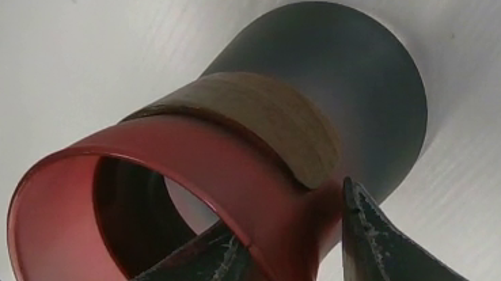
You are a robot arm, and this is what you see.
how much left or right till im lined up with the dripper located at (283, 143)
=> left: 0.5 cm
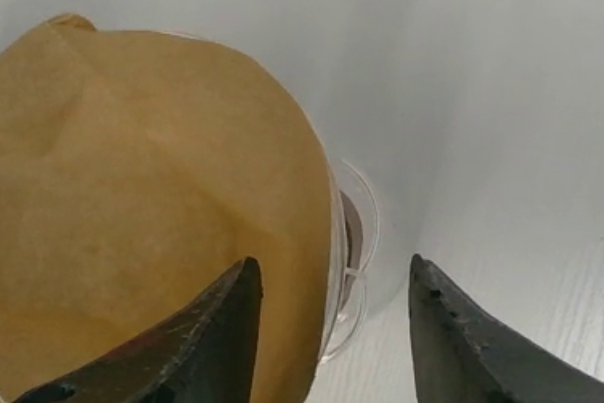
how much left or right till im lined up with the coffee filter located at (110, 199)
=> left: 5.6 cm
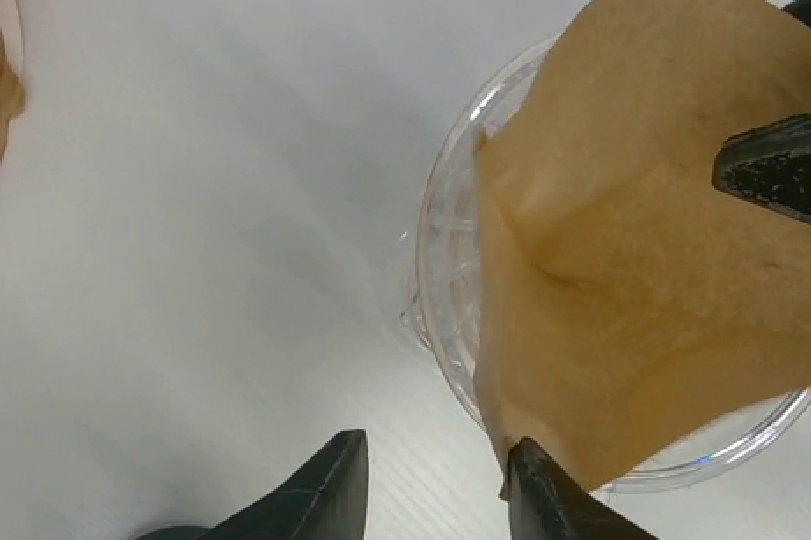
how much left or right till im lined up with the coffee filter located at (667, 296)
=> right: 5.6 cm
